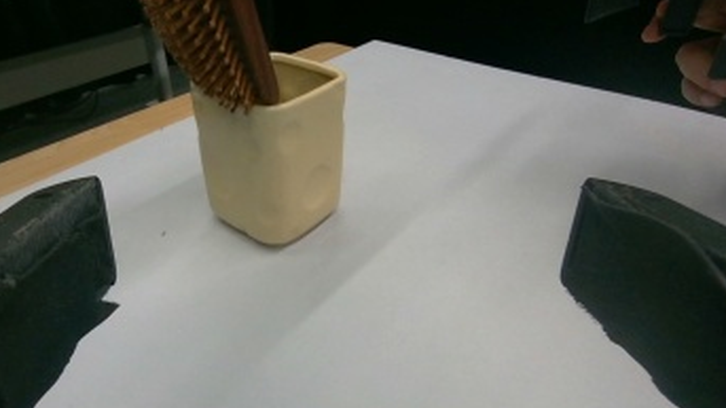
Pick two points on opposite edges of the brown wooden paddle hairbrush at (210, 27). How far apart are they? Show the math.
Real span ≈ 4.9 cm
Endpoints: (166, 41), (257, 13)
Span in the image = √((257 - 166)² + (41 - 13)²) = 95 px
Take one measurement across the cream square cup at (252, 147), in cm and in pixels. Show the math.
Real span ≈ 9.7 cm
Endpoints: (199, 145), (341, 152)
Span in the image = √((341 - 199)² + (152 - 145)²) = 142 px
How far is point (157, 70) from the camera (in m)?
1.77
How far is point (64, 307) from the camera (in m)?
0.07
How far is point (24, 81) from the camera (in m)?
1.51
